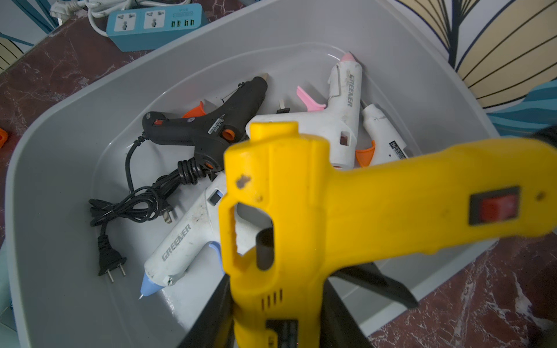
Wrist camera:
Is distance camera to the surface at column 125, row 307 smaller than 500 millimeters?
Yes
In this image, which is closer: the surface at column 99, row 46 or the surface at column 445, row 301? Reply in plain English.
The surface at column 445, row 301, by the look of it.
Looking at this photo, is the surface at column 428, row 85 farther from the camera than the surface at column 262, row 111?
No
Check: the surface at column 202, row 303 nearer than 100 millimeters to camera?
No
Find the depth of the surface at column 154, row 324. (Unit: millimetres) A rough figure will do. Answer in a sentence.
It's about 239 millimeters away.
